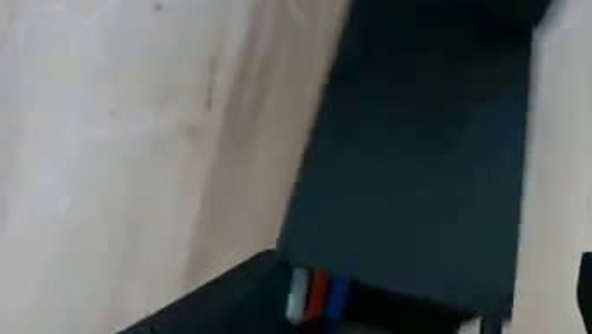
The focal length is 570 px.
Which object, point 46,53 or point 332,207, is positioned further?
point 46,53

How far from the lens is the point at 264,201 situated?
0.522 feet

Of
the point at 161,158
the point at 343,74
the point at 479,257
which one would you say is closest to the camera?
the point at 479,257

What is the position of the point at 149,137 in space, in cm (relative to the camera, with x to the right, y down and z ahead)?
(-4.0, -0.8, 16.3)

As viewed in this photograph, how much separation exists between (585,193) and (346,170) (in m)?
0.099

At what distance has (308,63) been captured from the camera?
0.593 feet

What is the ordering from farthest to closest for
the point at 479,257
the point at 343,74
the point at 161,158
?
the point at 161,158
the point at 343,74
the point at 479,257

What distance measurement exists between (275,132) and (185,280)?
1.95 inches

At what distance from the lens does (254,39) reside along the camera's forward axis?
0.597ft

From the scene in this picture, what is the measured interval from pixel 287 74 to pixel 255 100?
0.014 m

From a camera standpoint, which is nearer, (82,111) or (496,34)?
(496,34)

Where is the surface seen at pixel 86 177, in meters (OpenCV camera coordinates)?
(-0.055, 0.003, 0.156)

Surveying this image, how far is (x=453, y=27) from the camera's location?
0.458 feet

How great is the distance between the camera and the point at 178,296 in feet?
0.275

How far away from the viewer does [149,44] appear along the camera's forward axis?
0.176 meters

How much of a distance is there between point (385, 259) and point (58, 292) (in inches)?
3.21

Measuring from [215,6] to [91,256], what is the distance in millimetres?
87

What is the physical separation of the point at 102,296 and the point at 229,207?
38 mm

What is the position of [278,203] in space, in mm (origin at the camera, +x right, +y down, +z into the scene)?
(-4, 10, 160)

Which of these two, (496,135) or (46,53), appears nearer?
(496,135)

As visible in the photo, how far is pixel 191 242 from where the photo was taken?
0.152 m

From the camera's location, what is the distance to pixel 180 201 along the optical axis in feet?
0.514

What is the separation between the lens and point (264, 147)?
0.546 ft
